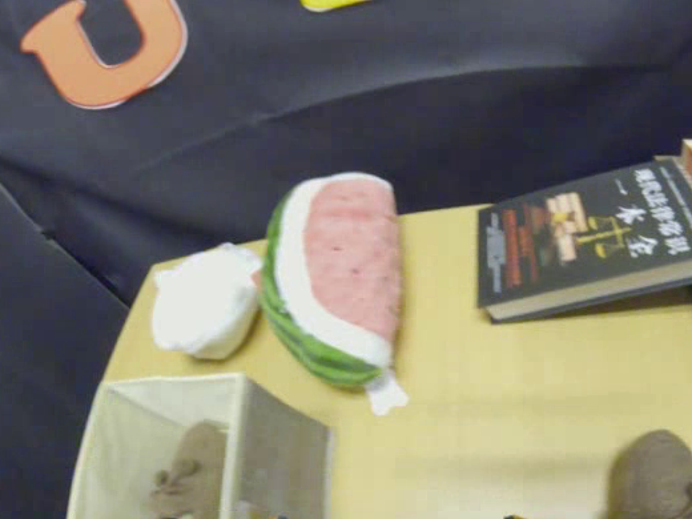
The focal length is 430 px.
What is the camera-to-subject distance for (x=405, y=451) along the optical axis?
372 mm

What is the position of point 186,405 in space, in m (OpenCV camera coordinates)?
(-0.164, 0.157, 0.386)

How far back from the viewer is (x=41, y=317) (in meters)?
0.824

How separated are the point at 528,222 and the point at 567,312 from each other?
0.126 meters

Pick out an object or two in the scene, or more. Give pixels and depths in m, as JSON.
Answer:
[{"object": "storage box", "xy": [290, 451], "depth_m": 0.340}, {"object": "wooden table", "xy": [502, 437], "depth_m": 0.347}, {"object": "stacked books", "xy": [675, 237], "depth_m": 0.319}, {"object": "watermelon cushion", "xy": [338, 278], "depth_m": 0.422}]

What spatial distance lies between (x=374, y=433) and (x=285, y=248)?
238mm

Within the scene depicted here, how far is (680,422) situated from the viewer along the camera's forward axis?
0.279m

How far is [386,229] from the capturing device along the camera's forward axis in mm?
509

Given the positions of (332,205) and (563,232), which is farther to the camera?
(332,205)

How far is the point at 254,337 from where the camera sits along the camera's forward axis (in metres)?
0.573

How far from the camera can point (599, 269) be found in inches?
14.12

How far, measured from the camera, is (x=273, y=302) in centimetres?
42.9

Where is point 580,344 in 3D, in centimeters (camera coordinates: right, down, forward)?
(24.2, 9.3, 38.8)

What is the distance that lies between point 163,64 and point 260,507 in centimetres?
71.1

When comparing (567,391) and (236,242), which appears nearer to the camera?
(567,391)

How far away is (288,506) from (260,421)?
0.091 metres

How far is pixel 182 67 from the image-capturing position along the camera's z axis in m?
0.593

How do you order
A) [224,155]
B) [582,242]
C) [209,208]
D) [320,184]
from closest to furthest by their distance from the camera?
[582,242] < [320,184] < [224,155] < [209,208]
